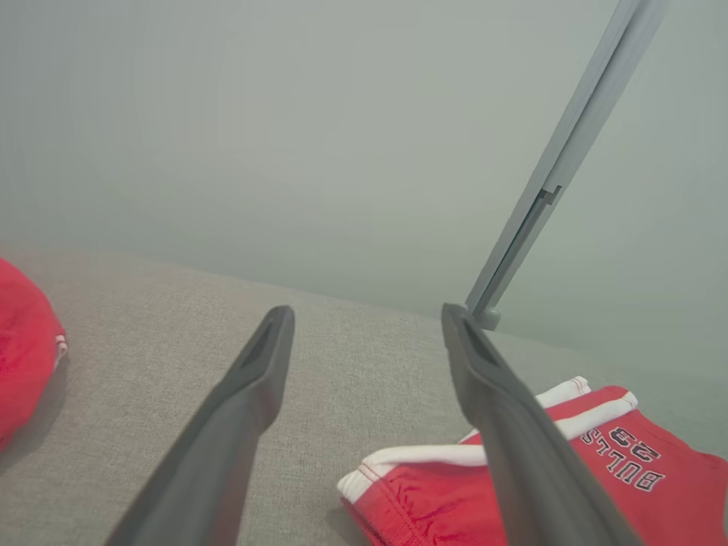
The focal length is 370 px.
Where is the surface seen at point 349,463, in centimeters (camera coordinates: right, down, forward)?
(-0.9, 11.8, 22.5)

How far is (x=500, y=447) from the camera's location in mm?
68

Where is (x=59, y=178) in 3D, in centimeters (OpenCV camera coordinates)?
(-45.1, -14.0, 55.4)

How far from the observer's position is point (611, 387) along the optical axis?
341mm

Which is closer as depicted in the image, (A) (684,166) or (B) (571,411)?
(B) (571,411)

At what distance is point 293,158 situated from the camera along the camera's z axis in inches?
22.16

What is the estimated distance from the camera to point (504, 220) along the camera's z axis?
2.096ft

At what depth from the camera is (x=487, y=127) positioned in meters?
0.56

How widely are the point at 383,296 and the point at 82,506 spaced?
560 millimetres

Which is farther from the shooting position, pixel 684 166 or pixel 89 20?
pixel 684 166

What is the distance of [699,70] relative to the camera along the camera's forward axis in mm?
528

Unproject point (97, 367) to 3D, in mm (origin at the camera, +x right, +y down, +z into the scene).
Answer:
(-173, 62, 240)

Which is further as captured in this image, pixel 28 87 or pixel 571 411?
pixel 28 87

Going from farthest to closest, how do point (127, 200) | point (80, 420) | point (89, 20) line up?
1. point (127, 200)
2. point (89, 20)
3. point (80, 420)

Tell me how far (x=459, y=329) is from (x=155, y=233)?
63.3 cm

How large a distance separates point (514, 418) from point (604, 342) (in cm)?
89.1

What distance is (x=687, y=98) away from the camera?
54.8 centimetres

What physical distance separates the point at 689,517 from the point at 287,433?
274 millimetres

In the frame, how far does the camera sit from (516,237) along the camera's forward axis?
2.209 ft

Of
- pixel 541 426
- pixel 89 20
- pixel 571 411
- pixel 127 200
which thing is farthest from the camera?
pixel 127 200

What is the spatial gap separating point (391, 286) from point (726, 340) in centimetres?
79.3

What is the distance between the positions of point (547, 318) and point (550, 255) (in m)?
0.15

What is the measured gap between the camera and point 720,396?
0.45 m
